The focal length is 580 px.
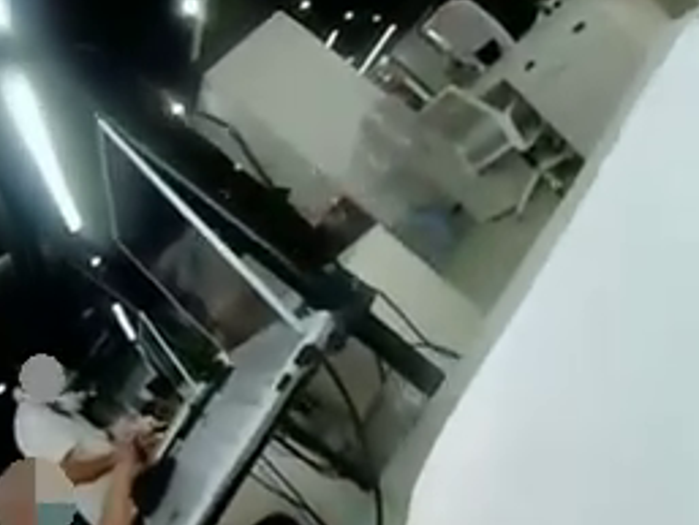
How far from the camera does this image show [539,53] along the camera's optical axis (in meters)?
2.531

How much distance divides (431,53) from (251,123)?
5.329 feet

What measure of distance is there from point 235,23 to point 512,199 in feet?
9.361

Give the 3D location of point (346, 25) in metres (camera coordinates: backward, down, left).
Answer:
(-4.910, -2.162, 0.046)

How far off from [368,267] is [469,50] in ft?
9.865

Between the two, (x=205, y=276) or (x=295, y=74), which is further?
(x=295, y=74)

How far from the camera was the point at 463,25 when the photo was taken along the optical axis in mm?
4200

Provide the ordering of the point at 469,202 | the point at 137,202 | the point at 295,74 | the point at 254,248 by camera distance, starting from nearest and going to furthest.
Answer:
the point at 254,248 → the point at 137,202 → the point at 469,202 → the point at 295,74

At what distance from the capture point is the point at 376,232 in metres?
2.024

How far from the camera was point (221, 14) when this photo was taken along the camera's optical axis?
436.7 cm

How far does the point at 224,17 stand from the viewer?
4408 mm

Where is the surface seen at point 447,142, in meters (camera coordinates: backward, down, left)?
(-3.420, -0.741, -0.580)

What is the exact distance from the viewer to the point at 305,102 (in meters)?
4.517

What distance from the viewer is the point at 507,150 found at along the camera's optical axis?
312.7 cm

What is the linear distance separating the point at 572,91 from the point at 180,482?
8.250 ft

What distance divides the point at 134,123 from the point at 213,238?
118 millimetres

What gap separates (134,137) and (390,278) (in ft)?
5.167

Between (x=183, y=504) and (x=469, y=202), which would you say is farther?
(x=469, y=202)

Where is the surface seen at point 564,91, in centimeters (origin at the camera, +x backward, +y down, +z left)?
(-252.3, -85.1, -99.0)

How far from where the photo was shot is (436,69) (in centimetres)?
468.6

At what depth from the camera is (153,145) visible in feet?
1.426

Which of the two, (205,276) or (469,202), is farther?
(469,202)

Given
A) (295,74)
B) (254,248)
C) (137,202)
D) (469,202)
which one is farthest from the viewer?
(295,74)
